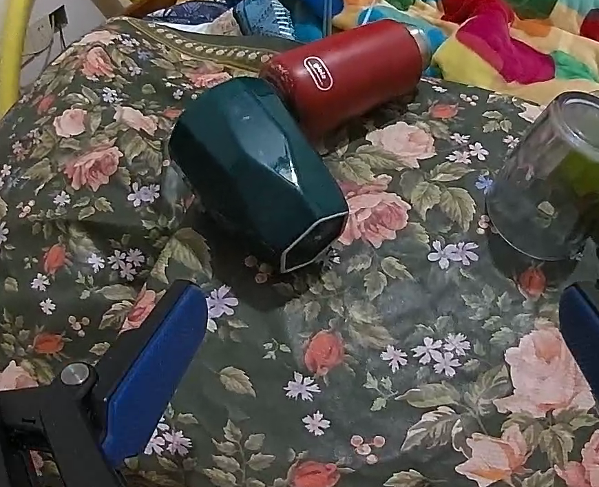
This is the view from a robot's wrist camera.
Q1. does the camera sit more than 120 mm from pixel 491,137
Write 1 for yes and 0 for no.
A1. 1

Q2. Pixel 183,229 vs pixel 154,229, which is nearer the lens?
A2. pixel 183,229

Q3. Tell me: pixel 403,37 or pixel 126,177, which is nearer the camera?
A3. pixel 403,37

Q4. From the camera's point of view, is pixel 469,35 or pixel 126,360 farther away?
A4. pixel 469,35

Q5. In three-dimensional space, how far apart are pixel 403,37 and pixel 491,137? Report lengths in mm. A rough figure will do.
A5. 98 mm

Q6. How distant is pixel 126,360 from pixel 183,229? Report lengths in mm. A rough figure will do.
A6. 166 mm

